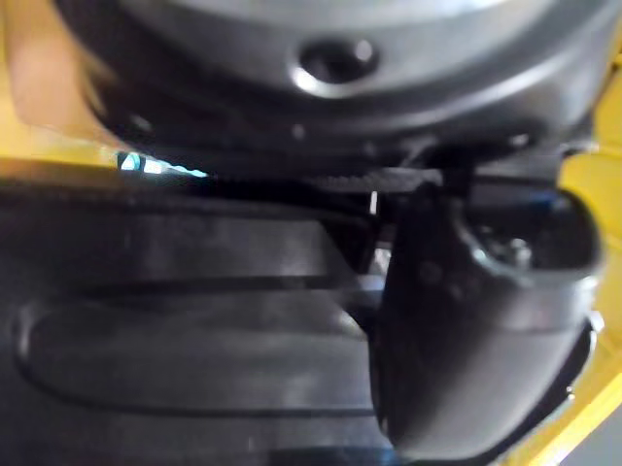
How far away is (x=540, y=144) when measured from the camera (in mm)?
47

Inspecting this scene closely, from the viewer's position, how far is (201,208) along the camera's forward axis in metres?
0.090

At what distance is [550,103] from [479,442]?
6.7 cm

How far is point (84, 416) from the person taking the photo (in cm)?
10.0

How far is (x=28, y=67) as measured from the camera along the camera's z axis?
0.311ft

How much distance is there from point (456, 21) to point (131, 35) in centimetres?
4.5

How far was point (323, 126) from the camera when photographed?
48 mm

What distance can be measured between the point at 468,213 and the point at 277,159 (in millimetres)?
36

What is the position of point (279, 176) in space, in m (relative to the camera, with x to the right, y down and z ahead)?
(-0.010, -0.016, 0.064)

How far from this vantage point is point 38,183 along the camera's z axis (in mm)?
85

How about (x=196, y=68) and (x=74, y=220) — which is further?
(x=74, y=220)

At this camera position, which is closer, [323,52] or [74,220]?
[323,52]

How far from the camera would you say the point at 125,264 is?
93 mm

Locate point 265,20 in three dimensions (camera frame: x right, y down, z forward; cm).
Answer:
(-0.8, -3.1, 3.9)

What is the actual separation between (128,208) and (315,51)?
0.075m

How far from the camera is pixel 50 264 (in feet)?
0.297

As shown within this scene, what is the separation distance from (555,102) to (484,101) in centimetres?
1.1

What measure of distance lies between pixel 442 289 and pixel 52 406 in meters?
0.132

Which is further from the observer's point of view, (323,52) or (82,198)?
(82,198)

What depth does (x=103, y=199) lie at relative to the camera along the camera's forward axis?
85 mm

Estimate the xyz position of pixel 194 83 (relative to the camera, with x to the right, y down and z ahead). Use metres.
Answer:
(-0.020, -0.026, 0.045)
